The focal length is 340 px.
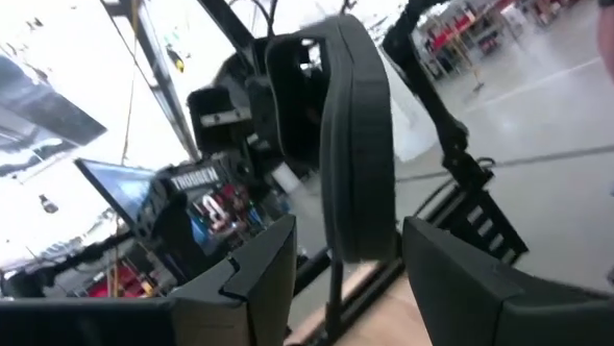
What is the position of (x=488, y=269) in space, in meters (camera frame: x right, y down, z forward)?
(0.037, 0.020, 0.068)

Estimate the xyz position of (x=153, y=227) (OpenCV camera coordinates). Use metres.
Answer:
(-0.251, 0.090, 0.564)

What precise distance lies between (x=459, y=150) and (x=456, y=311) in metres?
0.74

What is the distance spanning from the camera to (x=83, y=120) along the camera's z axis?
2288 mm

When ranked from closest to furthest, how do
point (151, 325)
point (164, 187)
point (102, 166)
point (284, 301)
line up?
1. point (151, 325)
2. point (284, 301)
3. point (164, 187)
4. point (102, 166)

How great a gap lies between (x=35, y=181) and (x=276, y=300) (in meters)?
3.51

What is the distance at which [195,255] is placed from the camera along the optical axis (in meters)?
0.60

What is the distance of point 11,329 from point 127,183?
949 millimetres

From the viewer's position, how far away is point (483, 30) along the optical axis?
369.7 centimetres

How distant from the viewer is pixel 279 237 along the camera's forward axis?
0.286 ft

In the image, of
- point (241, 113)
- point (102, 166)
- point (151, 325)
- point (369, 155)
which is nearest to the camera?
point (151, 325)

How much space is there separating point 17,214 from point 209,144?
3.32 metres

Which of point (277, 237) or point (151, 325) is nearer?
point (151, 325)

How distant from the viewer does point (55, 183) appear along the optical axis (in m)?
2.87

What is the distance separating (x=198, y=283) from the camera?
0.210 feet

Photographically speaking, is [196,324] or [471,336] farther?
[471,336]

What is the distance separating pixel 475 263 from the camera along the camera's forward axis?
70 mm

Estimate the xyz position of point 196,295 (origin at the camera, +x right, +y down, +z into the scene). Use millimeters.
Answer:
(-19, 21, 58)

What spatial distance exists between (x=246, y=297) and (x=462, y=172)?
0.77 meters

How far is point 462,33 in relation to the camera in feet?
12.24

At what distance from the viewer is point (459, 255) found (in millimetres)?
74

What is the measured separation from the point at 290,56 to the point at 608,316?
23.2 cm

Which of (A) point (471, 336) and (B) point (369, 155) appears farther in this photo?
(B) point (369, 155)
